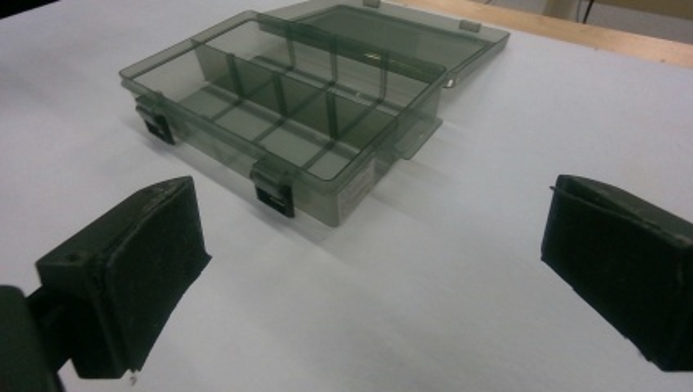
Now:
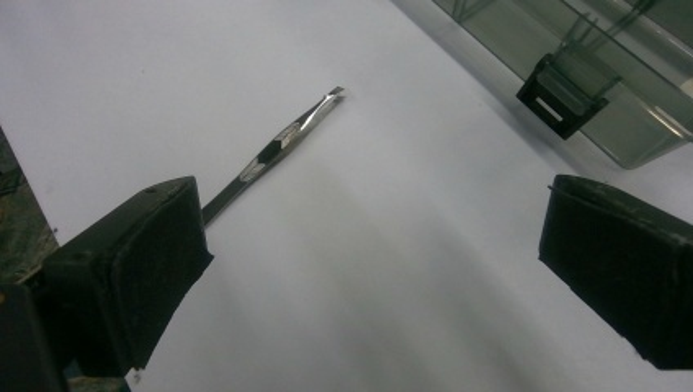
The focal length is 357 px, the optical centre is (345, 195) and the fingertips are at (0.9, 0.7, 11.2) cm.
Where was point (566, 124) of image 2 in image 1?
[284, 208]
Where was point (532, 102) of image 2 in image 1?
[267, 199]
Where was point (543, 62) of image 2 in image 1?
[252, 174]
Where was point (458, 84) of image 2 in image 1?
[223, 200]
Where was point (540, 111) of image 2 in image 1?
[272, 204]
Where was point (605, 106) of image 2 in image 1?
[291, 190]
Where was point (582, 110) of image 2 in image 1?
[280, 195]
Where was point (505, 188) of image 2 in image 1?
[256, 259]
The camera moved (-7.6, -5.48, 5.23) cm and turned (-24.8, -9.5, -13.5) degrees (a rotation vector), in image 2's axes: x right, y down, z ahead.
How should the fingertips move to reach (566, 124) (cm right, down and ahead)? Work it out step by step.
Same point in image 1: (284, 208)
Lens distortion: small
Without the rotation = (284, 208) rotated by (24.8, 9.5, 13.5) degrees = (359, 39)
Shift in x = 359 - 566 = -207 px
Pixels from centre = 359 - 345 = 14 px
Depth = (focal length · move right - pixels from centre · move ahead) / shift = (357 · (-7.6) - 14 · 5.23) / (-207) = (-2713.2 - 73.22) / (-207) = -2786.42 / (-207) = 13.5 cm
Right of the camera = (x - centre x) · depth / focal length = (566 - 345) · 13.5 / 357 = 8.4 cm
Down from the camera = (y - centre y) · depth / focal length = (124 - 195) · 13.5 / 357 = -2.7 cm
From the fingertips = (right, down, depth) - fingertips = (8.4, -2.7, 13.5) - (0.9, 0.7, 11.2) = (7.5, -3.4, 2.3) cm
Between the fingers? no
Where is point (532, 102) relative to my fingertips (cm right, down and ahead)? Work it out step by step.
Same point in image 1: (267, 199)
Lens distortion: small
Without the rotation = (267, 199) rotated by (24.8, 9.5, 13.5) degrees = (344, 24)
Shift in x = 344 - 532 = -188 px
Pixels from centre = 344 - 345 = -1 px
Depth = (focal length · move right - pixels from centre · move ahead) / shift = (357 · (-7.6) - (-1) · 5.23) / (-188) = (-2713.2 - (-5.23)) / (-188) = -2707.97 / (-188) = 14.4 cm
Right of the camera = (x - centre x) · depth / focal length = (532 - 345) · 14.4 / 357 = 7.5 cm
Down from the camera = (y - centre y) · depth / focal length = (102 - 195) · 14.4 / 357 = -3.8 cm
From the fingertips = (right, down, depth) - fingertips = (7.5, -3.8, 14.4) - (0.9, 0.7, 11.2) = (6.6, -4.5, 3.2) cm
Between the fingers? no
